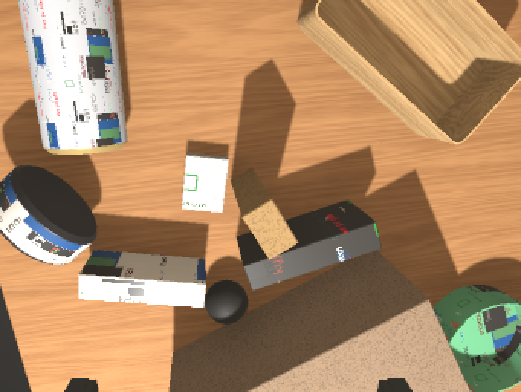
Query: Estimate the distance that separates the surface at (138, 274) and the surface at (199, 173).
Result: 4 inches.
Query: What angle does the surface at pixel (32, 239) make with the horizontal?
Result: 10°.
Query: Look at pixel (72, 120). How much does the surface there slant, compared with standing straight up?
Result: 88°.
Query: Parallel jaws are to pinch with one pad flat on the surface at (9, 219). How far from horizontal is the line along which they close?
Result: 70°.
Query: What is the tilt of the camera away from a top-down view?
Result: 18°.
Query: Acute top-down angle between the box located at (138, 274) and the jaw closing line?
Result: 8°.
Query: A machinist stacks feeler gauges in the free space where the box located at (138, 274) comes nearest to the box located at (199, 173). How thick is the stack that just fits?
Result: 2 inches.
